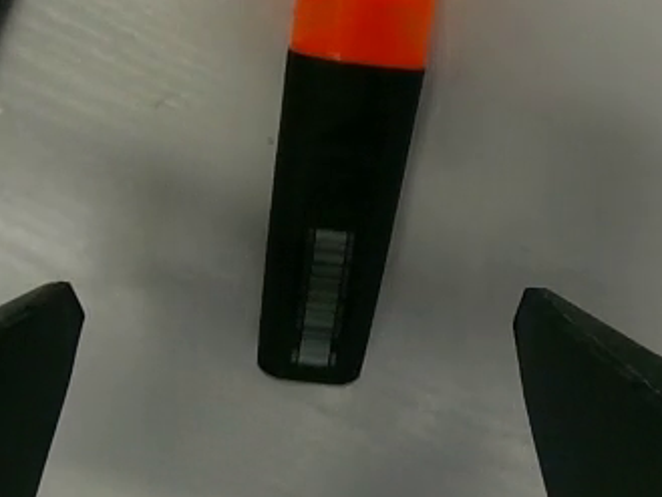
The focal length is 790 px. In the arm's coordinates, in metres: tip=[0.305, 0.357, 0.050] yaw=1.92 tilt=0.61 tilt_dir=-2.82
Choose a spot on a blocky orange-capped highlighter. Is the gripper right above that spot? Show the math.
Blocky orange-capped highlighter: at (347, 129)
Going straight down, the gripper lands at: (295, 271)
Error right in the image ≈ 0.011 m
Error up in the image ≈ 0.030 m
Image right, in the arm's axes = (cos(yaw), sin(yaw)) = (cos(1.92), sin(1.92)) = (-0.342, 0.940)
Image up, in the arm's axes = (-sin(yaw), cos(yaw)) = (-0.940, -0.342)
Move = error right · image right + error up · image up = 0.011 · (-0.342, 0.940) + 0.030 · (-0.940, -0.342) = (-0.032, 0.000) m
Target = tip + move = (0.305, 0.357) + (-0.032, 0.000) = (0.273, 0.357) m
Distance to move = √((-0.032)² + 0.000²) = 0.032 m
Lined up (within 0.02 m)? 0.032 ≥ 0.02, so no
